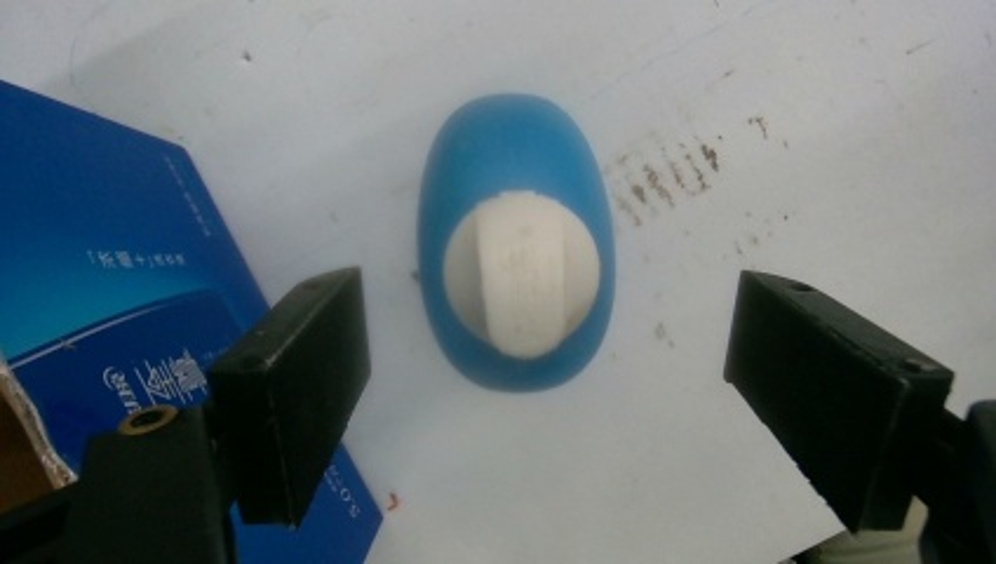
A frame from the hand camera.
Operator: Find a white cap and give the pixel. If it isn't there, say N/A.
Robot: (525, 273)
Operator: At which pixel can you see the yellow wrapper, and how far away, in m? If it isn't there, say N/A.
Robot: N/A
